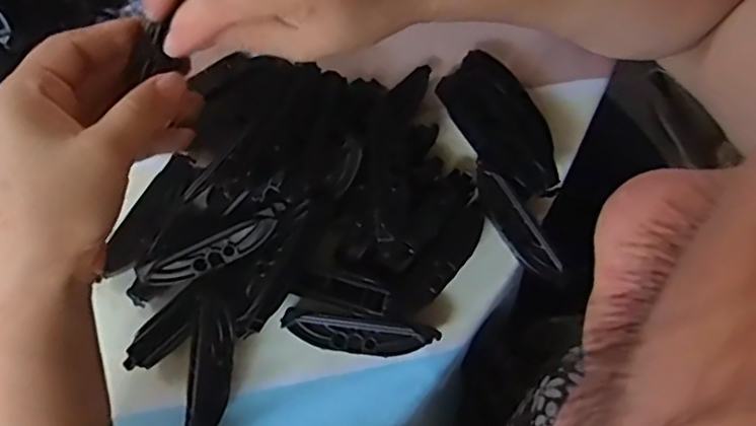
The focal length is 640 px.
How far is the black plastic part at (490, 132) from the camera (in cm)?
35.0
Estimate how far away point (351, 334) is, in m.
0.325
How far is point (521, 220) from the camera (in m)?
0.339
